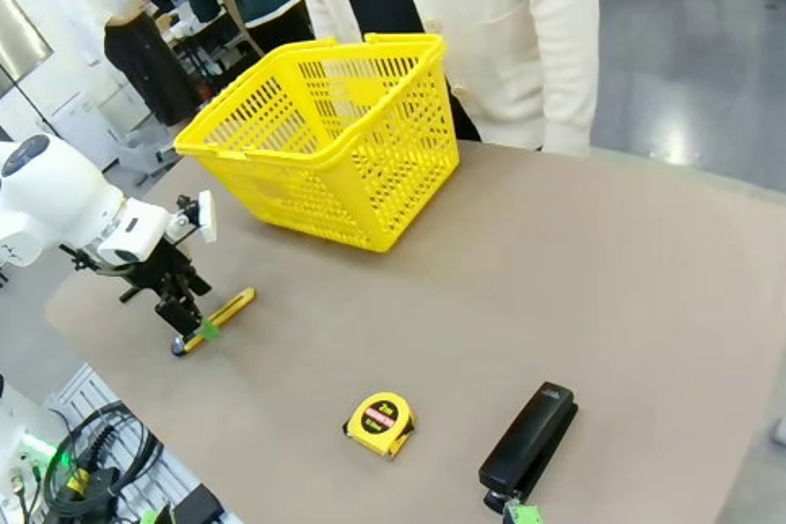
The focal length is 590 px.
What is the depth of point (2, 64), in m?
3.519
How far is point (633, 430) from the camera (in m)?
0.465
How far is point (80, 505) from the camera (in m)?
0.902
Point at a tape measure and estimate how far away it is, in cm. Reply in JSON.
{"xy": [381, 423], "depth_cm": 56.6}
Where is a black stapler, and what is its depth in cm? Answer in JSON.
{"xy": [511, 472], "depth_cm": 44.9}
